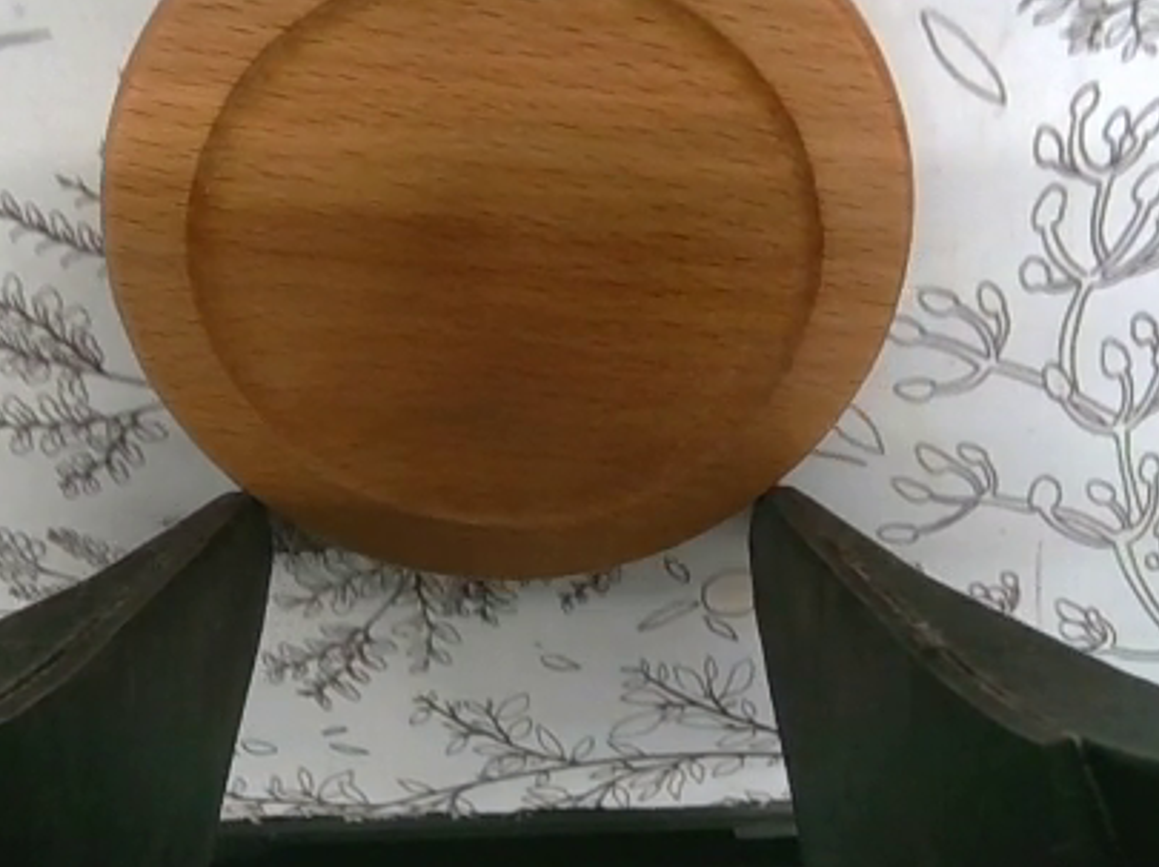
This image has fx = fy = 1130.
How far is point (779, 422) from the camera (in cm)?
13.7
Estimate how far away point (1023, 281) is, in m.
0.134
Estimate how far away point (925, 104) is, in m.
0.123
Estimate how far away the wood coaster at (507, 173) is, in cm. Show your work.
Actual size: about 8.8 cm
Edge pixels: (104, 201), (908, 201)
Size in pixels = 908 - 104 = 804 px
Distance = focal length * actual size / size in pixels = 1130 * 8.8 / 804 = 12.4 cm
